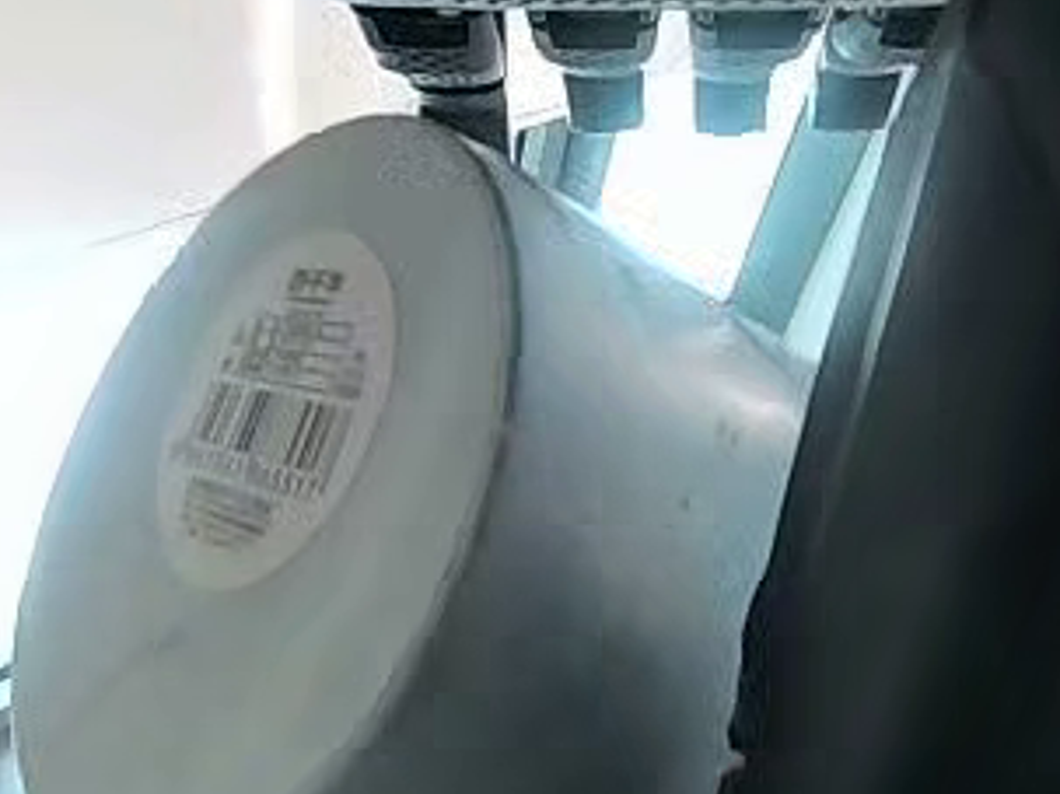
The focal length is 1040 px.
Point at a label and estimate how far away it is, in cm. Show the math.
Location: (278, 410)
Edges: (203, 585), (355, 239)
Size in pixels = sqrt((355 - 203)**2 + (585 - 239)**2) = 378 px
Real size ~ 3.4 cm
Depth = focal length * real size / size in pixels = 1040 * 3.4 / 378 = 9.4 cm
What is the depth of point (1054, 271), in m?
0.052
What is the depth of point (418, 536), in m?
0.078
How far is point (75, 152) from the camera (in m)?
0.903
